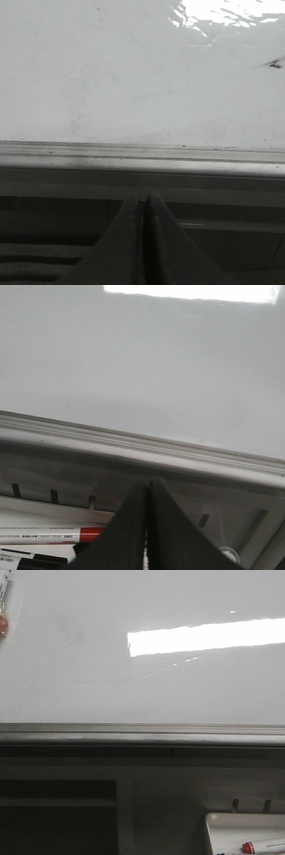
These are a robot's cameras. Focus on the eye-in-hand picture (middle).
For alignment with the black marker located at column 6, row 560, how should the TCP move across and up or down in its own frame? No need to be exact. 131 mm left and 143 mm down
You're looking through the wrist camera. How would you move to aim straight at the red-capped marker located at column 30, row 535? No need to be exact. 116 mm left and 133 mm down
The rail located at column 137, row 446 — depth? No need to be exact. around 199 mm
